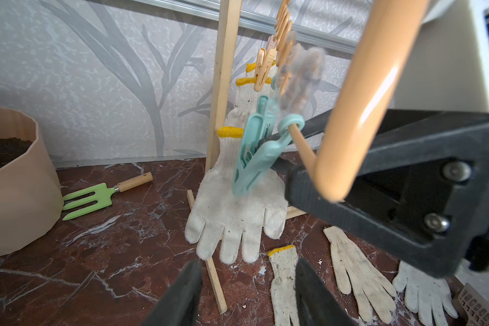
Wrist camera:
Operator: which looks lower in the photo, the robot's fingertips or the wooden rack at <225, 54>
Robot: In the photo, the robot's fingertips appear lower than the wooden rack at <225, 54>.
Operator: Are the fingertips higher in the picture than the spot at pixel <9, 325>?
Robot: Yes.
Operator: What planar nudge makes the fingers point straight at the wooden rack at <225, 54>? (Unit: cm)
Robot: In the plane normal to the approach direction, the tool must move to align with the wooden rack at <225, 54> by 2.1 cm left and 9.4 cm up.
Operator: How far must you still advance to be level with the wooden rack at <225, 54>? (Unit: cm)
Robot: The along-axis distance from the fingertips to the wooden rack at <225, 54> works out to 14.4 cm.
